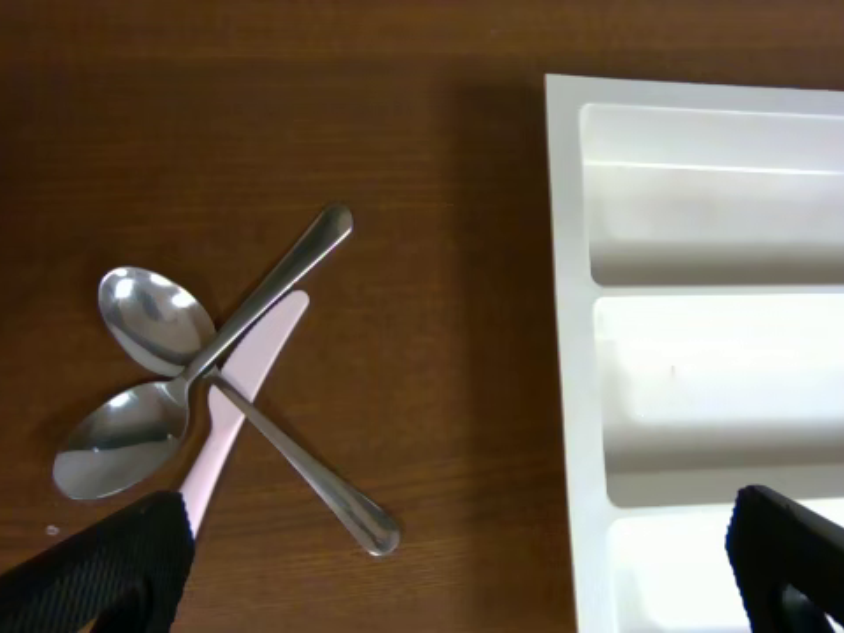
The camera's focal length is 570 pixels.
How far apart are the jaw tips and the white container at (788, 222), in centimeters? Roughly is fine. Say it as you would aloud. thirty-three centimetres
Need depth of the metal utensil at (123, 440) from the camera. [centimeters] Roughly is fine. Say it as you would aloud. twenty-seven centimetres
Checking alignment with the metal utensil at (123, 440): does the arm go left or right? left
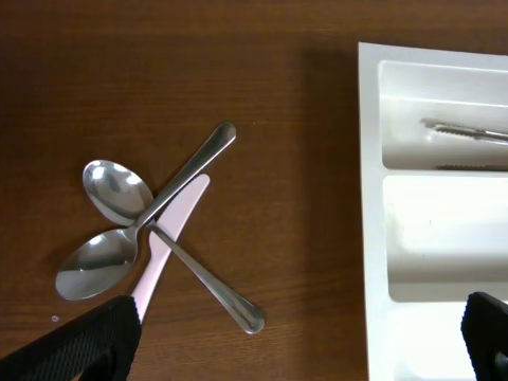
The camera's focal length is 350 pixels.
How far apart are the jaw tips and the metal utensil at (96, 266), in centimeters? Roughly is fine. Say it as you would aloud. twenty-three centimetres
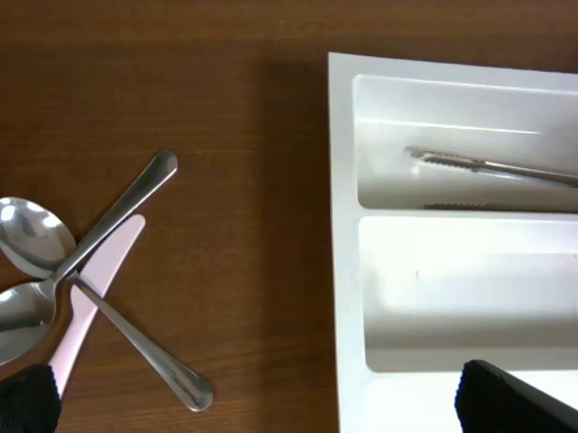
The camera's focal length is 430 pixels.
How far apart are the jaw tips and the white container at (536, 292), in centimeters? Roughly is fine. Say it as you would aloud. thirty-two centimetres
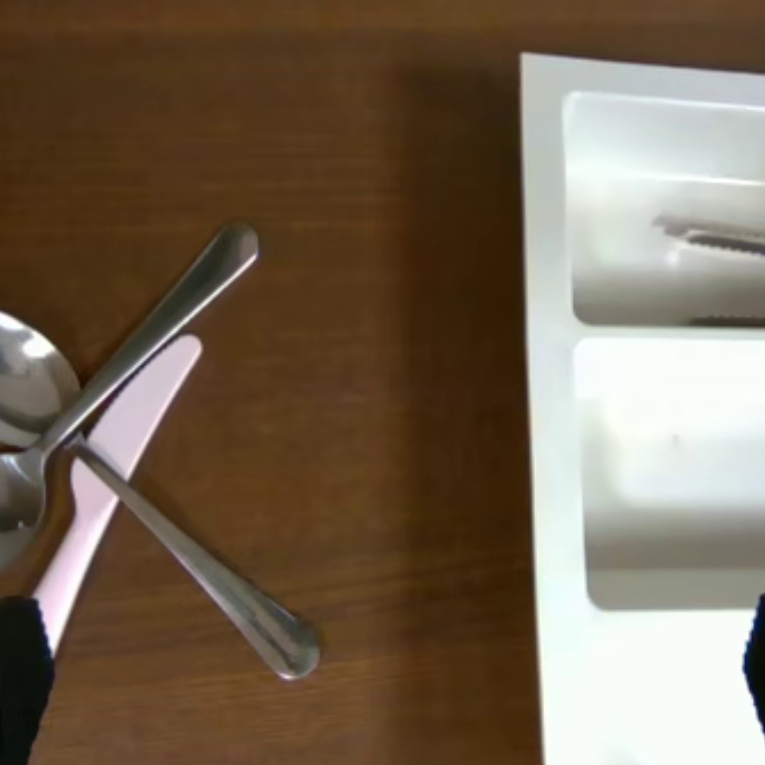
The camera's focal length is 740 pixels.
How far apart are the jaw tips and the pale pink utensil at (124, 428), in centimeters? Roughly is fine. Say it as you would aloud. twenty-two centimetres
